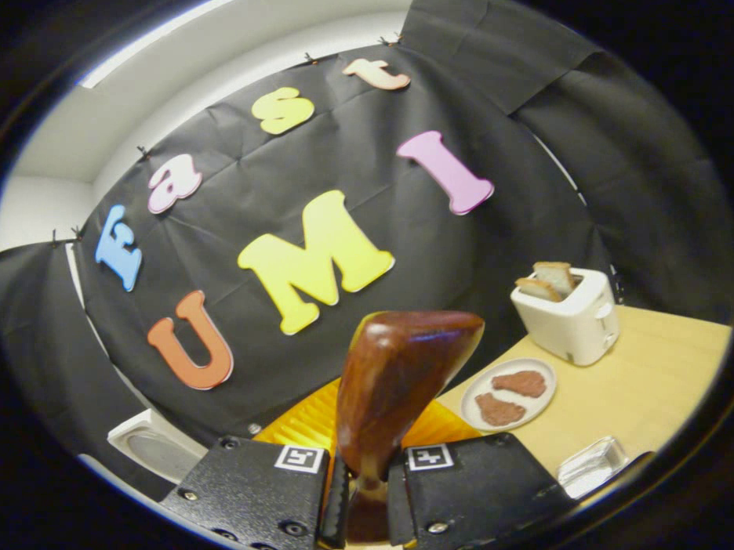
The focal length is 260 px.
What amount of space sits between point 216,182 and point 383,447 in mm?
880

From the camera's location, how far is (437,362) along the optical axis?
5.4 cm

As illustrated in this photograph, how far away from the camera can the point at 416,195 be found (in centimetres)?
65.9

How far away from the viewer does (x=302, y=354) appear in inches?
24.37

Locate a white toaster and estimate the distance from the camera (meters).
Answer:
[568,321], 0.301 meters

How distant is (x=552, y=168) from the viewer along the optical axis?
0.645m

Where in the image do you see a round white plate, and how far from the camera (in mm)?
(510, 387), 395 mm

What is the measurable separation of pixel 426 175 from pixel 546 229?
42.8 centimetres

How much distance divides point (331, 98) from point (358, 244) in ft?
2.155

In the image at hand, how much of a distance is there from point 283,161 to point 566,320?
0.837 m

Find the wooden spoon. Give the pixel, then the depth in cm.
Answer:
[399, 377], 5.2 cm

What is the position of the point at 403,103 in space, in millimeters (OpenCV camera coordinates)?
(131, -691, 689)

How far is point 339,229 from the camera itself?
66.2 centimetres

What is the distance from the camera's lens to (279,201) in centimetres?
66.7

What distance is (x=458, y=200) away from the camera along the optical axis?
0.650 meters

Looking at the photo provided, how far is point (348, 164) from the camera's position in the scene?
26.77 inches

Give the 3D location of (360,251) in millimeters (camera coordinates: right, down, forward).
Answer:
(-17, -68, 654)
